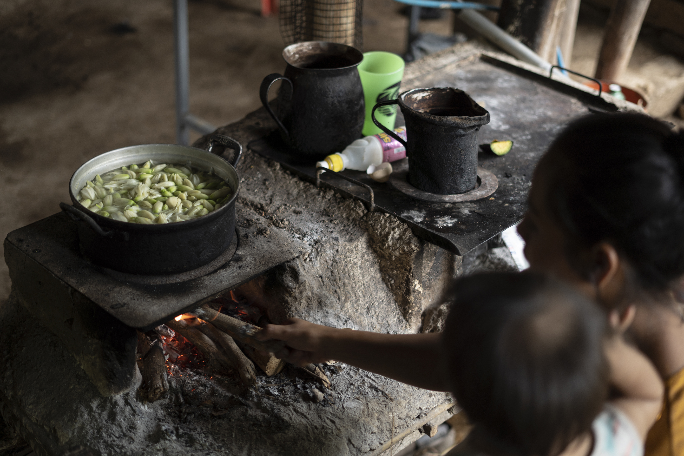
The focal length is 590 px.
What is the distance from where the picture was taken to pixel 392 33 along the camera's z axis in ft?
21.1

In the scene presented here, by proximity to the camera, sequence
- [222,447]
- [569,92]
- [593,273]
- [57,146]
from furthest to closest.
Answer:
[57,146] → [569,92] → [222,447] → [593,273]

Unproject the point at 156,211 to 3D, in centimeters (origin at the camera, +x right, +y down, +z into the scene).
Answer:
(-51, -5, 161)

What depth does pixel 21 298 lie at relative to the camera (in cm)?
182

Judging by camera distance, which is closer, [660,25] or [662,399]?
[662,399]

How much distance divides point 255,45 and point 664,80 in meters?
3.81

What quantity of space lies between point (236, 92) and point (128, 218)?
3.88 meters

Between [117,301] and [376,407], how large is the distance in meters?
0.80

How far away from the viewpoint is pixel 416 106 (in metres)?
1.96

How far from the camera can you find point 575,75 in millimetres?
3986

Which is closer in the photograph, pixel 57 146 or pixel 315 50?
pixel 315 50

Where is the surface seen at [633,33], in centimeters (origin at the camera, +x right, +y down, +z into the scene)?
(182, -121, 367)

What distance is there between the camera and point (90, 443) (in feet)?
5.02

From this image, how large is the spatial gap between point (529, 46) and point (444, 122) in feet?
6.18

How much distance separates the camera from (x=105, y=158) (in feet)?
5.62

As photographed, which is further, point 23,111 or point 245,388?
point 23,111

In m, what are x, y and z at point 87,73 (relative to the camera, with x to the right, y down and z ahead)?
(-2.31, -1.40, 5.34)

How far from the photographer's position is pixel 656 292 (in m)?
1.09

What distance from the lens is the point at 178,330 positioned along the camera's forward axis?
6.03 ft

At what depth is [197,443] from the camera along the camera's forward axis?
156 centimetres

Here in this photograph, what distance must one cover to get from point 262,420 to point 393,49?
16.6 ft

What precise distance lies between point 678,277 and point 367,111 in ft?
4.67

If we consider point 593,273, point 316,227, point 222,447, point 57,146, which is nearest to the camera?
point 593,273
